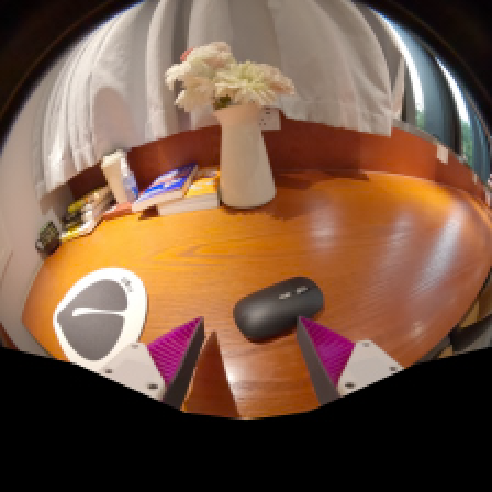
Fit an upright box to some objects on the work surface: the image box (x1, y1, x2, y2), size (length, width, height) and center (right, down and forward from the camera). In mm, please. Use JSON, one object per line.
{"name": "black computer mouse", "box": [233, 277, 323, 340], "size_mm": [97, 49, 31], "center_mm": [36, 71, 202]}

